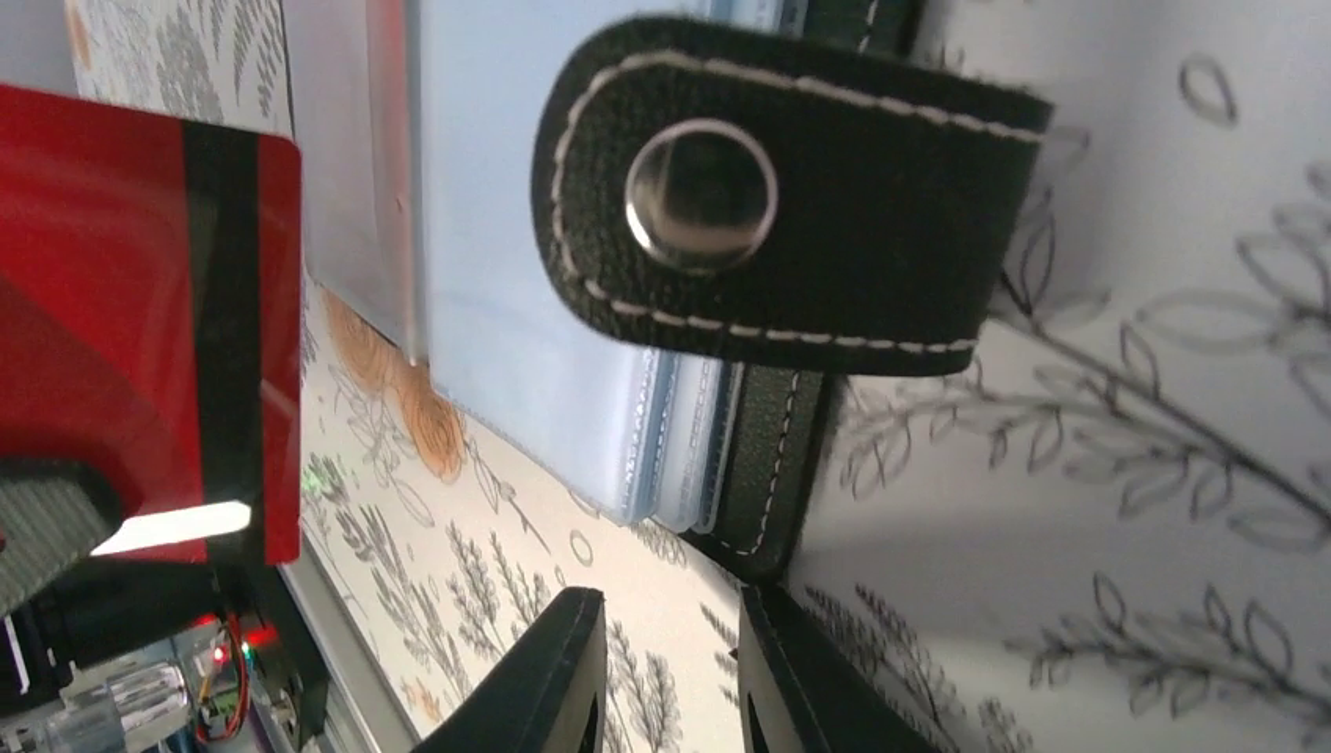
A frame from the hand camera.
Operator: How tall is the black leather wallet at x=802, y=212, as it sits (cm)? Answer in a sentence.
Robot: In this pose, the height of the black leather wallet at x=802, y=212 is 3.7 centimeters.
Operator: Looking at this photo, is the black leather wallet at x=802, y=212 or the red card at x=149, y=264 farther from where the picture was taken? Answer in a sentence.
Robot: Ranking the black leather wallet at x=802, y=212 and the red card at x=149, y=264 by depth, the farther comes out as the red card.
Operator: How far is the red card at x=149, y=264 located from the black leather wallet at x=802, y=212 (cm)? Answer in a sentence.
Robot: The black leather wallet at x=802, y=212 lies at a distance from the red card at x=149, y=264 of about 11.5 centimeters.
